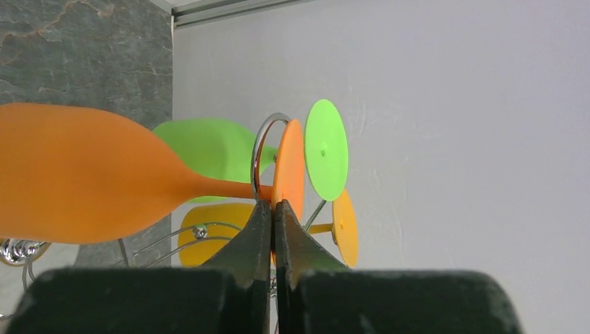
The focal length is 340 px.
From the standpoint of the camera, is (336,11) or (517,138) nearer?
(517,138)

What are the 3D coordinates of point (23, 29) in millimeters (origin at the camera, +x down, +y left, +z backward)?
(-153, 302, -360)

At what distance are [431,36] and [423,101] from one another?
93 mm

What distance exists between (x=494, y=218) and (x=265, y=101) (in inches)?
15.01

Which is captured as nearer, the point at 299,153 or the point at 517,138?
the point at 299,153

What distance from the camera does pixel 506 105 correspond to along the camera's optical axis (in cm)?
46.1

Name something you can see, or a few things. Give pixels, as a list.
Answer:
- orange glass (63,174)

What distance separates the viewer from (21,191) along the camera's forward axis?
15.6 centimetres

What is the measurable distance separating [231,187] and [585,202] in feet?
1.523

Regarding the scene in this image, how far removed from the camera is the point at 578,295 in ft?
1.401

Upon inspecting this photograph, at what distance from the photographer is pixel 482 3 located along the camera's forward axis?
0.475 m

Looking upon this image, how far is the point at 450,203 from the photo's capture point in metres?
0.480

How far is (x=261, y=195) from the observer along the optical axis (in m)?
0.153

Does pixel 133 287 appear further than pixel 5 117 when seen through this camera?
No

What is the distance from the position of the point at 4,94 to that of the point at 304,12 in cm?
42.9

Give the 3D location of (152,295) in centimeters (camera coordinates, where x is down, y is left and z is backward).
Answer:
(1.2, 1.4, -3.2)

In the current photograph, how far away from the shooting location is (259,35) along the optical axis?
1.931 ft

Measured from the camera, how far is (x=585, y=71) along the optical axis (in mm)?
433
